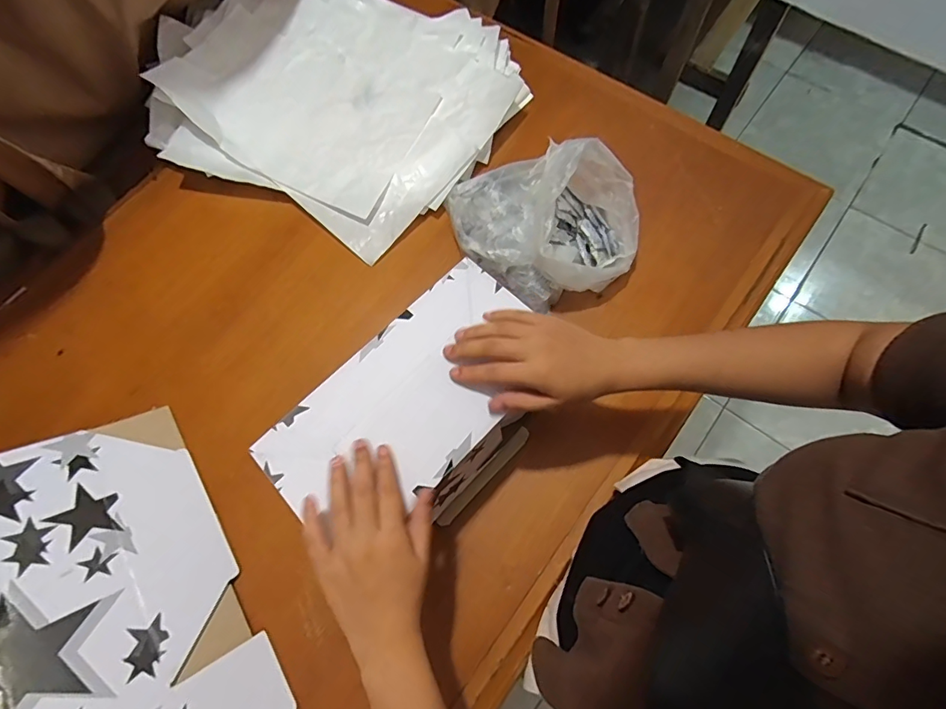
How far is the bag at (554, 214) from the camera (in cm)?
55.4
